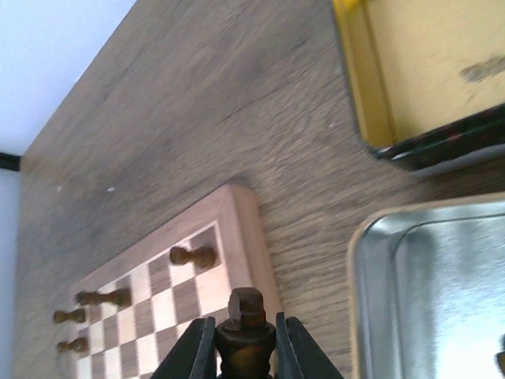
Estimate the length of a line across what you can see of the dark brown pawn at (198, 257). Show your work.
Real size: about 3.5 cm
Opposite edges: (169, 257), (216, 257)
Size in the image = 216 - 169 = 47 px
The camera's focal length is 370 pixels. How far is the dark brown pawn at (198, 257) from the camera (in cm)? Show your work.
Depth = focal length * real size / size in the image = 370 * 3.5 / 47 = 27.6 cm
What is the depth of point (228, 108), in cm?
31.4
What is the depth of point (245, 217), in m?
0.26
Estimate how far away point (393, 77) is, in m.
0.21
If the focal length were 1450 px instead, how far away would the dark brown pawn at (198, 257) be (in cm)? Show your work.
Depth = focal length * real size / size in the image = 1450 * 3.5 / 47 = 108.0 cm
